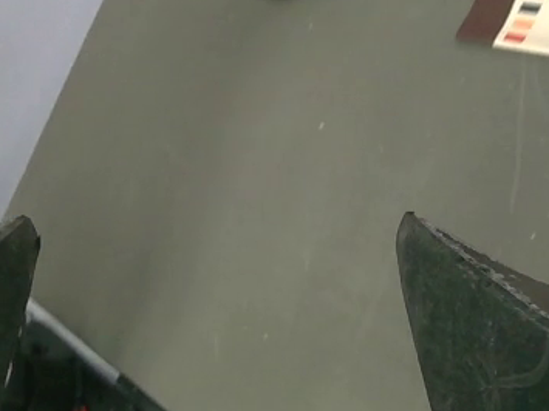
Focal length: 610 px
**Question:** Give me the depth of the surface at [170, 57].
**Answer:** 67cm

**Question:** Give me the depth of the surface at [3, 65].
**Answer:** 75cm

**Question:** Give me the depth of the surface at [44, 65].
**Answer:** 79cm

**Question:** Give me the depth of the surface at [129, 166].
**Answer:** 66cm

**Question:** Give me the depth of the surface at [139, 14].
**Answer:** 72cm

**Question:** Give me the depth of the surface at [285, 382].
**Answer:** 49cm

